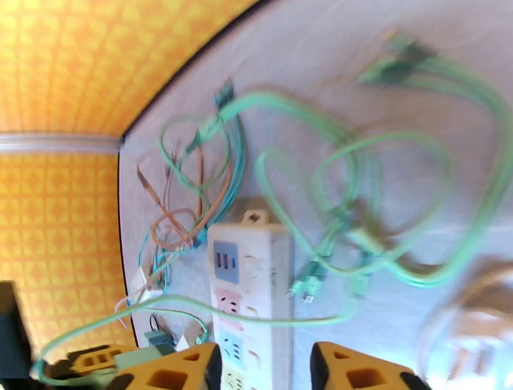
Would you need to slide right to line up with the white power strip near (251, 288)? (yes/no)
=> No
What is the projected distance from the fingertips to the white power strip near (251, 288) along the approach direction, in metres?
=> 0.097 metres
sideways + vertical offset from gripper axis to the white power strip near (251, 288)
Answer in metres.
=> Left: 0.013 metres; down: 0.064 metres
